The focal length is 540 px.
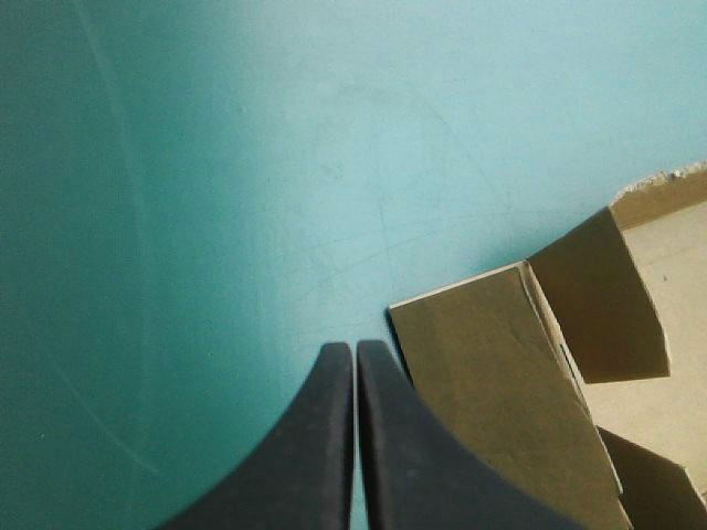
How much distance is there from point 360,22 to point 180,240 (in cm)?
20.7

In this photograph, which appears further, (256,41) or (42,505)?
(256,41)

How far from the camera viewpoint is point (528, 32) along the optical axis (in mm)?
423

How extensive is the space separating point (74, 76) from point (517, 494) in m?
0.387

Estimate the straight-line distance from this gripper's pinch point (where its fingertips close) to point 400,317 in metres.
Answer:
0.234

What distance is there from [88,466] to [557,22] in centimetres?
44.4

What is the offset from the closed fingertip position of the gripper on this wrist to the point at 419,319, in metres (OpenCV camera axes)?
(0.043, 0.020, 0.226)

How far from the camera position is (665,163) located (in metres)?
0.411

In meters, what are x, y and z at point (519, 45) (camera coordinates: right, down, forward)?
(0.130, -0.147, 0.420)

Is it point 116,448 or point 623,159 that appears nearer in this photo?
point 116,448

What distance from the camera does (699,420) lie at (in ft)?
1.201

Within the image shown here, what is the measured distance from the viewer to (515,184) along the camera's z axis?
1.285 feet

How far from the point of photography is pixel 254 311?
1.135 feet

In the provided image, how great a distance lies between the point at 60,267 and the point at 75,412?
8.6 centimetres

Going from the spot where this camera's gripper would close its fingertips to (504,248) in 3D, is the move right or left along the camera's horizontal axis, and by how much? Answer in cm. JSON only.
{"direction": "right", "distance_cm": 10.6}

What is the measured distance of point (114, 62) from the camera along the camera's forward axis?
0.372 meters

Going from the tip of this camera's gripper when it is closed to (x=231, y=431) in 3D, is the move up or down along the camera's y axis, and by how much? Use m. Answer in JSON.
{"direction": "down", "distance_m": 0.084}

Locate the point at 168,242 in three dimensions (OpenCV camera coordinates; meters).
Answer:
(-0.115, 0.003, 0.348)

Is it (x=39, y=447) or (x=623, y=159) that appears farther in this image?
(x=623, y=159)

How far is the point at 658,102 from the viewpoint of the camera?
424 millimetres

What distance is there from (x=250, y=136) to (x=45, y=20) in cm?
15.6

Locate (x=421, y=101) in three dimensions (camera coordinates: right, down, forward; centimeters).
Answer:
(5.2, -10.0, 39.8)

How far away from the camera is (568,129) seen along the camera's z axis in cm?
40.8

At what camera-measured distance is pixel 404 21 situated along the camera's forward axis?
1.350 ft

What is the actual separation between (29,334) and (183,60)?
0.662 feet
